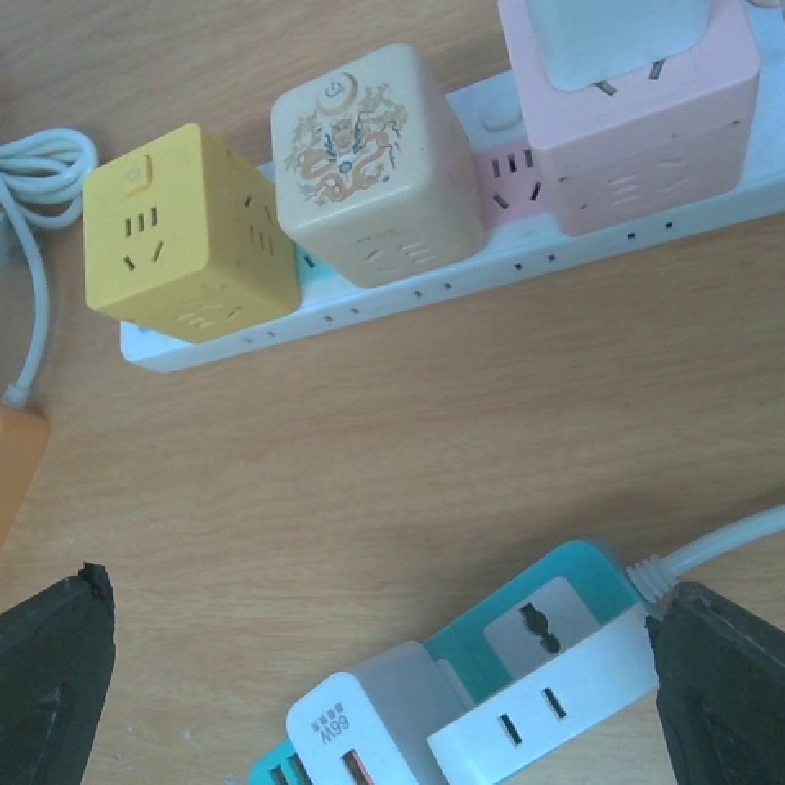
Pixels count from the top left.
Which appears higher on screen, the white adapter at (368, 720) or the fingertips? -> the fingertips
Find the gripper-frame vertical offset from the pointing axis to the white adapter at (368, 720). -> down: 8.3 cm
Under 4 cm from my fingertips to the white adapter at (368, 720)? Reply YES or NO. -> NO
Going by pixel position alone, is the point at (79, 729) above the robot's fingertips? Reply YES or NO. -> NO
